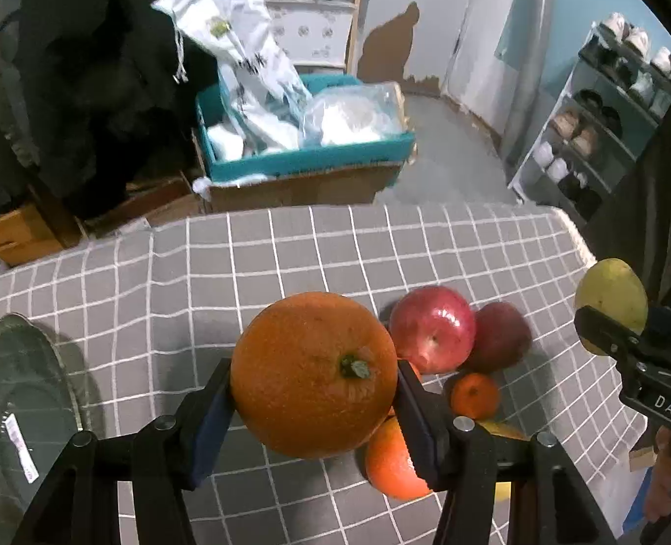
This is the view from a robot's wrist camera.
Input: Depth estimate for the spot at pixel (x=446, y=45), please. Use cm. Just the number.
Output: 129.0
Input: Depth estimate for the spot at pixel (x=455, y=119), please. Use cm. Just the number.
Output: 145.7
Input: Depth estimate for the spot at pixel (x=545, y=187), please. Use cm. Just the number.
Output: 101.4
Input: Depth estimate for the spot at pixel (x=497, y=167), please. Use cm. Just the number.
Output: 123.4
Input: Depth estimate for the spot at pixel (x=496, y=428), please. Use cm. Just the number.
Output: 18.4
